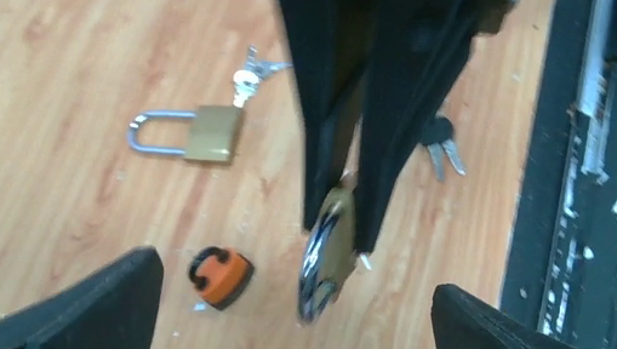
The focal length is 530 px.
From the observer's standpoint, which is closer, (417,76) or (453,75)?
(417,76)

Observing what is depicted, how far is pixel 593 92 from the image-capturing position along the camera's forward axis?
43.6cm

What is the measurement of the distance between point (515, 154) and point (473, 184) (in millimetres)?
42

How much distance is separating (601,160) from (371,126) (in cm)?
33.9

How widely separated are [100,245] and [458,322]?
413 mm

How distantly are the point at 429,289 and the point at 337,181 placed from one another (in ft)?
0.845

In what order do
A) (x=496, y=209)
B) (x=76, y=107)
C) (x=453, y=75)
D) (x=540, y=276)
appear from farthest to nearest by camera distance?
(x=76, y=107), (x=496, y=209), (x=540, y=276), (x=453, y=75)

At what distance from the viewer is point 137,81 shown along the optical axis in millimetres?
547

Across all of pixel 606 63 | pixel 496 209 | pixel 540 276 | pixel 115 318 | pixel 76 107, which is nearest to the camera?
pixel 115 318

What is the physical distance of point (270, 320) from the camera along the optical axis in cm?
40.3

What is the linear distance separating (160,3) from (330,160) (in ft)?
1.669

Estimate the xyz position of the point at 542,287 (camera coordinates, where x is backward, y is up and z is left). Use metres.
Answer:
(-0.375, -0.082, -0.169)

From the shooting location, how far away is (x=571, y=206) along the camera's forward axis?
1.300 feet

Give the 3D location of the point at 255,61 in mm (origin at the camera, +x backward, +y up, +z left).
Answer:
(-524, 110, 53)

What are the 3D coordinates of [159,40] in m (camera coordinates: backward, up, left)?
(-0.567, 0.141, 0.159)

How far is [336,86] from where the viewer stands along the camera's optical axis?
140mm

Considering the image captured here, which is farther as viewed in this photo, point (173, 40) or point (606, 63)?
point (173, 40)

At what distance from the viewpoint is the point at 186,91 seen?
1.729 feet

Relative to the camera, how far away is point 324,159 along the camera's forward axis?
15.0cm

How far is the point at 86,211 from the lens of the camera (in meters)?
0.487

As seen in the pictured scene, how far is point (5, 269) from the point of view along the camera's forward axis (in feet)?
1.566

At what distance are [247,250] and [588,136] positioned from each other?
28.6 cm

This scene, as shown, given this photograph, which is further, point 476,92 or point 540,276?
point 476,92
